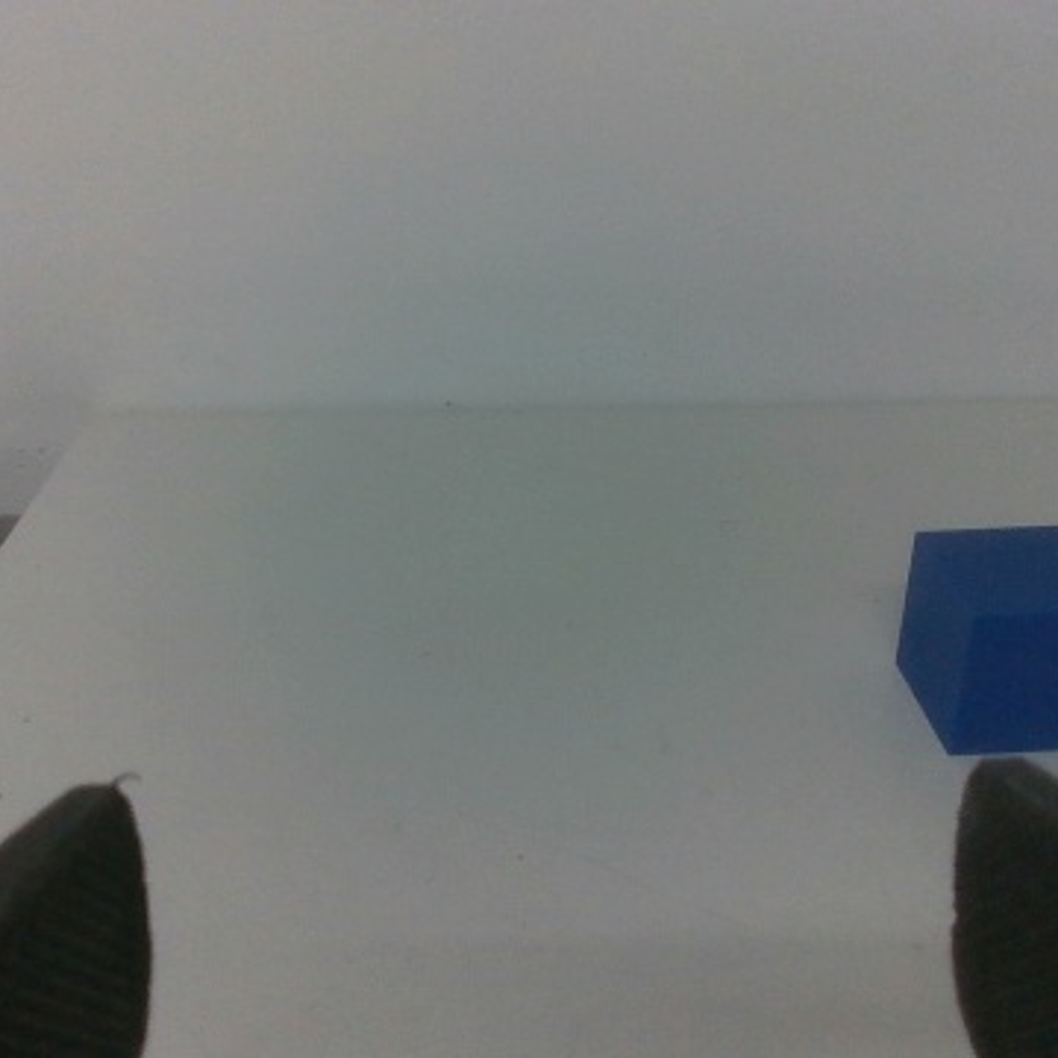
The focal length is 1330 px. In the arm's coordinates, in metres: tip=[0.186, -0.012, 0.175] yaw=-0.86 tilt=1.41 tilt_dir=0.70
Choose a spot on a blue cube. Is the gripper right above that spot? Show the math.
Blue cube: at (1021, 639)
Going straight down, the gripper lands: below the image
Gap right in the image ≈ 0.148 m
Gap up in the image ≈ 0.227 m
Image right, in the arm's axes = (cos(yaw), sin(yaw)) = (cos(-0.86), sin(-0.86)) = (0.652, -0.758)
Image up, in the arm's axes = (-sin(yaw), cos(yaw)) = (0.758, 0.652)
Move = gap right · image right + gap up · image up = 0.148 · (0.652, -0.758) + 0.227 · (0.758, 0.652) = (0.269, 0.036) m
Goal = tip + move = (0.186, -0.012) + (0.269, 0.036) = (0.455, 0.024) m
Distance to move = √(0.269² + 0.036²) = 0.271 m
Lined up (within 0.02 m)? 0.271 ≥ 0.02, so no
